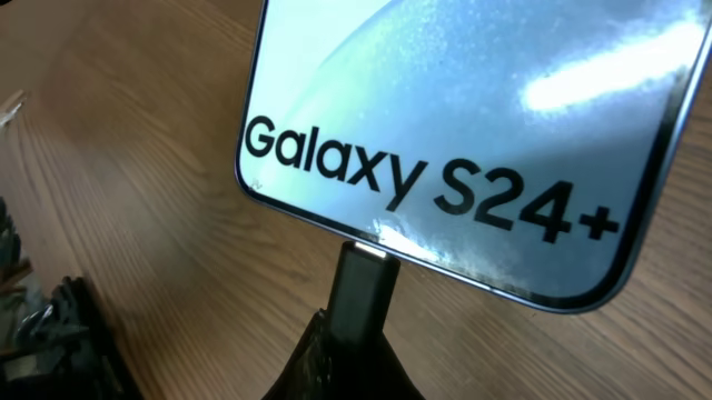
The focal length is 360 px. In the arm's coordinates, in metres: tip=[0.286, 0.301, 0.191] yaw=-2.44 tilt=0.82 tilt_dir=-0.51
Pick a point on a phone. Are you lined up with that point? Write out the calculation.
Phone: at (461, 128)
Where the gripper would land if lowered vertically: (445, 324)
Error right in the image ≈ 0.034 m
Error up in the image ≈ 0.033 m
Image right, in the arm's axes = (cos(yaw), sin(yaw)) = (cos(-2.44), sin(-2.44)) = (-0.764, -0.645)
Image up, in the arm's axes = (-sin(yaw), cos(yaw)) = (0.645, -0.764)
Move = error right × image right + error up × image up = 0.034 × (-0.764, -0.645) + 0.033 × (0.645, -0.764) = (-0.005, -0.047) m
New position = tip + move = (0.286, 0.301) + (-0.005, -0.047) = (0.281, 0.254) m
Distance to move = √((-0.005)² + (-0.047)²) = 0.047 m
Lined up (within 0.02 m)? 0.047 ≥ 0.02, so no
